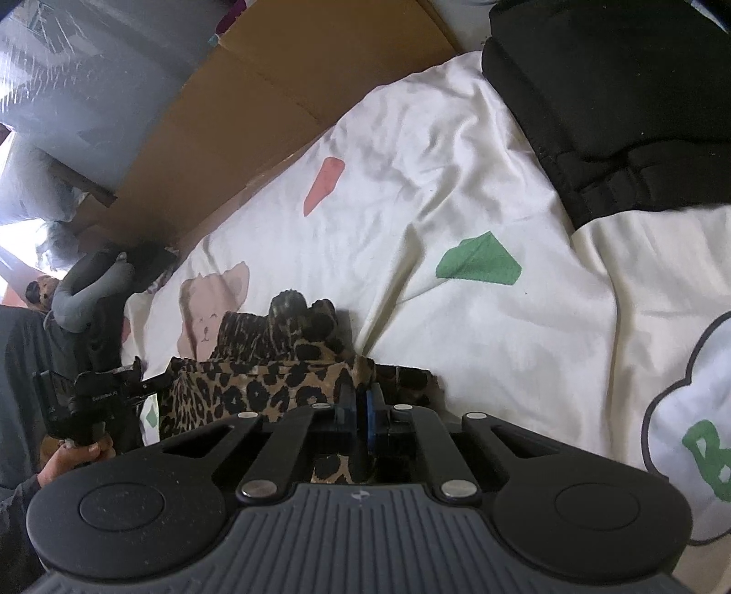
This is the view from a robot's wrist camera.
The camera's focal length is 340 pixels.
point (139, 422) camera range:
48.2 cm
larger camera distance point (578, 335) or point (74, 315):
Point (74, 315)
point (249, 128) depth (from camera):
47.0 cm
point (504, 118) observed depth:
22.0 cm
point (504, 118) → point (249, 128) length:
41.1 cm
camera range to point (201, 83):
38.6 cm
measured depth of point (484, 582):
3.3 cm
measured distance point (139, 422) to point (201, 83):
57.1 cm
